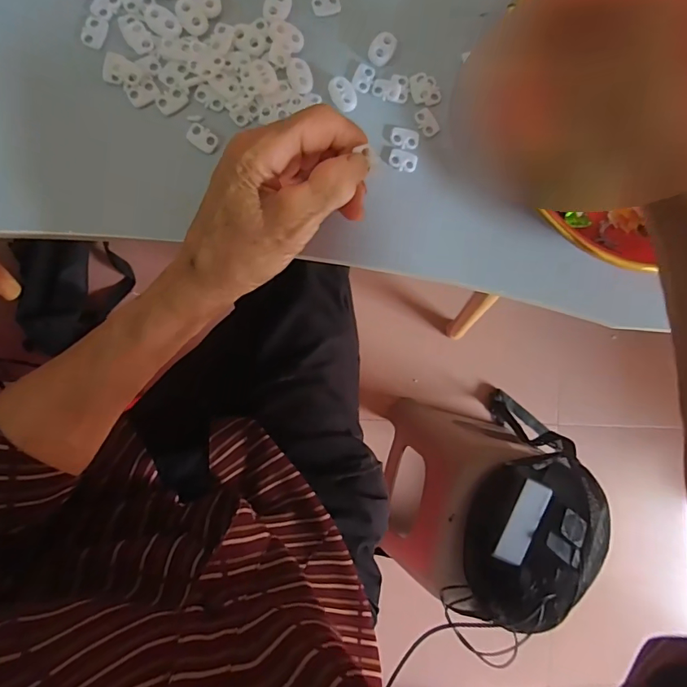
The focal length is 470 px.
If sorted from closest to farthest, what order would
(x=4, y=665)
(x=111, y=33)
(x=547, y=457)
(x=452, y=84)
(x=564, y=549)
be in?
1. (x=4, y=665)
2. (x=111, y=33)
3. (x=452, y=84)
4. (x=564, y=549)
5. (x=547, y=457)

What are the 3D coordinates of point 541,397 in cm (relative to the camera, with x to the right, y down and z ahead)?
(47.5, 12.9, 113.1)

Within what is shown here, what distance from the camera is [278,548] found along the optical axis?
330 millimetres

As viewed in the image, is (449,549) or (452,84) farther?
(449,549)

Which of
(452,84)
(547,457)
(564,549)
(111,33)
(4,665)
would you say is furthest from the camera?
(547,457)

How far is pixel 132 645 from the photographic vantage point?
232 mm

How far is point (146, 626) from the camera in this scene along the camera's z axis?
9.65 inches

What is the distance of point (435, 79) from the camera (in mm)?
301

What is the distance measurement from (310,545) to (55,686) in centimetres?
21.2

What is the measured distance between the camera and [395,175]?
301mm

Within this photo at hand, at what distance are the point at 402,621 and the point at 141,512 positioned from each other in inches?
37.72

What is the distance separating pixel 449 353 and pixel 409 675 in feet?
2.568

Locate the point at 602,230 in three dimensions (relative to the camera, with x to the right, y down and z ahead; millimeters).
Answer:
(176, -77, 317)

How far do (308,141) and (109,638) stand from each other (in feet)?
0.871

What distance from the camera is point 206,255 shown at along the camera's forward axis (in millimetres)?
230

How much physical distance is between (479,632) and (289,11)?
0.841 m

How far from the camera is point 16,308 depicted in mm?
854

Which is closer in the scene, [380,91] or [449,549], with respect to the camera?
[380,91]

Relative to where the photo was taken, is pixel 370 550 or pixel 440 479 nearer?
pixel 370 550

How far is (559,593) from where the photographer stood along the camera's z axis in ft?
2.299

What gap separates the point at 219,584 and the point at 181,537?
0.051 meters

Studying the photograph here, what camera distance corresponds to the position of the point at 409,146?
30.0 cm

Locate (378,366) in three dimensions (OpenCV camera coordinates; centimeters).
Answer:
(7.6, 5.1, 104.4)
